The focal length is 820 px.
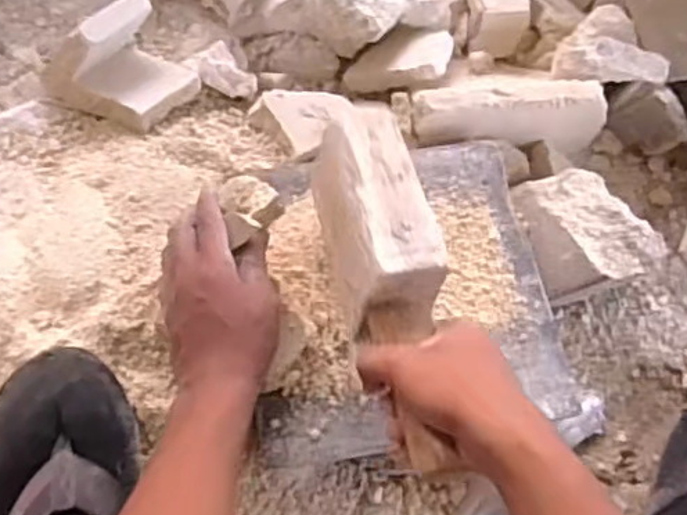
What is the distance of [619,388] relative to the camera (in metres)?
0.721

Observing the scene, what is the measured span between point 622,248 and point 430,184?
0.166 meters

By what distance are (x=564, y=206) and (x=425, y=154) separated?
4.90 inches

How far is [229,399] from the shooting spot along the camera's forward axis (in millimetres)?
497

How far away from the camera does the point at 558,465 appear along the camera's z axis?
0.420m

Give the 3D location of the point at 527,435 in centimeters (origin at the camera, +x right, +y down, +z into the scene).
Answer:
(9.6, 9.4, 43.4)

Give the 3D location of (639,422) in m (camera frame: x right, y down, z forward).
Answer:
(0.254, 0.142, 0.711)

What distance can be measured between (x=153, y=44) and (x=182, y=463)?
477 millimetres

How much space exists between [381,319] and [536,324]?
17.9cm

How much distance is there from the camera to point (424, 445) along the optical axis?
0.494 meters

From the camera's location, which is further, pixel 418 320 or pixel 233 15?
pixel 233 15

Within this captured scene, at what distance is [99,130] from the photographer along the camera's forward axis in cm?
71.8

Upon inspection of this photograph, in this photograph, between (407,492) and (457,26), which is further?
(457,26)

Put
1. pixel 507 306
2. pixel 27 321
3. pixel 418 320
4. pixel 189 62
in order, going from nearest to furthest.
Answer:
pixel 418 320 < pixel 27 321 < pixel 507 306 < pixel 189 62

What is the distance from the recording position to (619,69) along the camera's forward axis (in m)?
0.731

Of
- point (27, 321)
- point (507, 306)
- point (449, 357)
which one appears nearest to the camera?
point (449, 357)

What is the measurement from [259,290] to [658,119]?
42.4cm

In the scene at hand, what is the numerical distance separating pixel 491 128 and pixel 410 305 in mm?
263

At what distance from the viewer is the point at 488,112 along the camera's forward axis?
2.362 feet

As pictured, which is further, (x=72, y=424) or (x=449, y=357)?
(x=72, y=424)

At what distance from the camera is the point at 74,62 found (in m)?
0.690

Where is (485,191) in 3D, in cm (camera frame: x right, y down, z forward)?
(12.1, -5.6, 69.9)

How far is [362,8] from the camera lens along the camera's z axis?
0.724 metres
